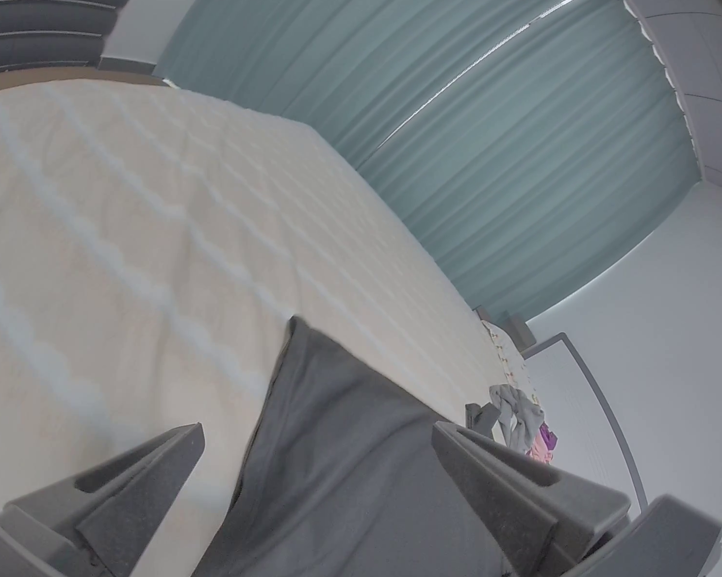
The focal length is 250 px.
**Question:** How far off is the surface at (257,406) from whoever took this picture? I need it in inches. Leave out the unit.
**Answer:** 5.8

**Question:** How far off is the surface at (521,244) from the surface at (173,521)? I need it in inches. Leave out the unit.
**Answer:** 77.9

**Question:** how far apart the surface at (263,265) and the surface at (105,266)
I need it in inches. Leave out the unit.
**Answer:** 5.7

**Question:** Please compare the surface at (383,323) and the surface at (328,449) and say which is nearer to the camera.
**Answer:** surface at (328,449)

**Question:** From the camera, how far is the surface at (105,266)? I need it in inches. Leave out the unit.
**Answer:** 4.3

